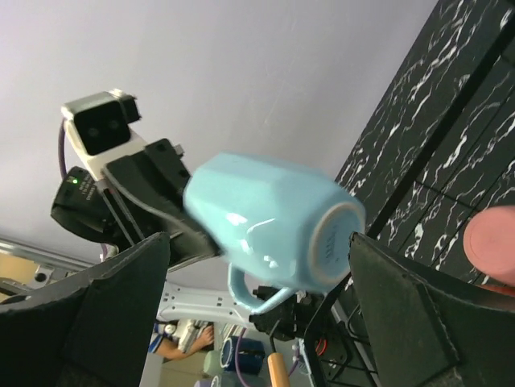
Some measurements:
**Question:** To drop the pink cup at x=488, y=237 out of the shot soonest, which way should the camera pan, right or left?
Options: right | left
**Answer:** left

**Question:** If the image is cropped to the columns between its left edge and the mug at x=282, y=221's center, is the pink cup's center inside the crop?
Options: no | yes
**Answer:** no

**Question:** If they were exactly equal in size, which would fill more of the frame: the mug or the pink cup?
Options: the mug | the pink cup
**Answer:** the mug

**Question:** If this scene were split into depth-ordered layers for compositing, would the layer for the mug sit below the layer for the pink cup?
Options: no | yes
**Answer:** no

